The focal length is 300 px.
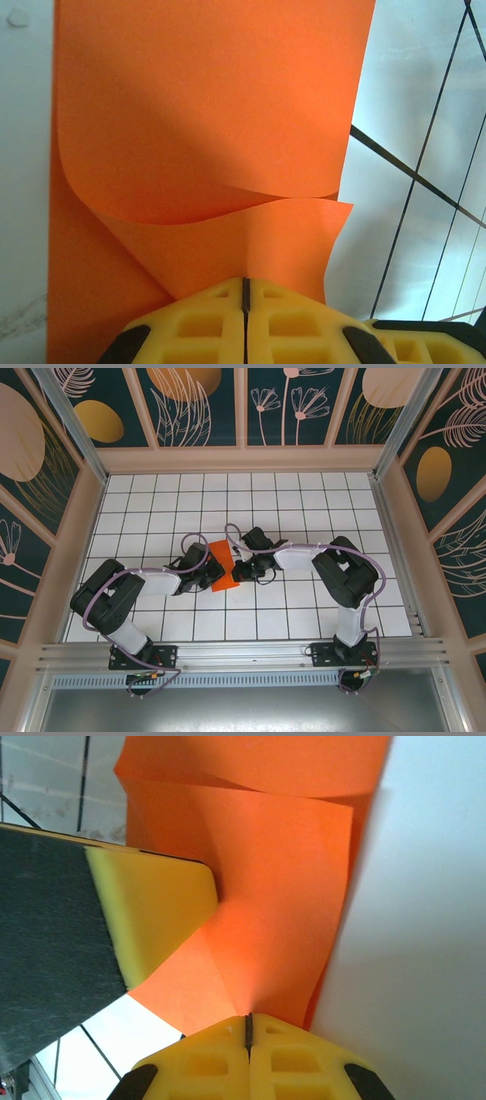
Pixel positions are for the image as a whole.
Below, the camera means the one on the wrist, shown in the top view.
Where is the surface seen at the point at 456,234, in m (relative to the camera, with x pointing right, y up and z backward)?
(0.180, -0.043, -0.248)

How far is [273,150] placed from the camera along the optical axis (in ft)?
0.302

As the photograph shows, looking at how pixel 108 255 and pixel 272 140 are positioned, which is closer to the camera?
pixel 108 255

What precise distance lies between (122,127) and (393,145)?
12.7cm

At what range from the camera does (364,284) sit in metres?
0.153

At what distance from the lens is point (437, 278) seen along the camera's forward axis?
23.7cm

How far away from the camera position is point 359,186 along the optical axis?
13.0cm

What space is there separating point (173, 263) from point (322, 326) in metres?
0.038

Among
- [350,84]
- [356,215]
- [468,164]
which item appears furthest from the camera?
[468,164]

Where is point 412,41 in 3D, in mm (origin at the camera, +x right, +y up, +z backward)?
(78, 65, -135)

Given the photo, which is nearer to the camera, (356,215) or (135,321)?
(135,321)

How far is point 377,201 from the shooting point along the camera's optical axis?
5.68 inches

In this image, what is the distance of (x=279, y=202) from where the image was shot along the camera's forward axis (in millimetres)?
97

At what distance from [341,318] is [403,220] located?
0.407 feet

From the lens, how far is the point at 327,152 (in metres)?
0.109

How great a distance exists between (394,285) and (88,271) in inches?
6.93

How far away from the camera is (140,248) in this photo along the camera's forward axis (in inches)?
2.76
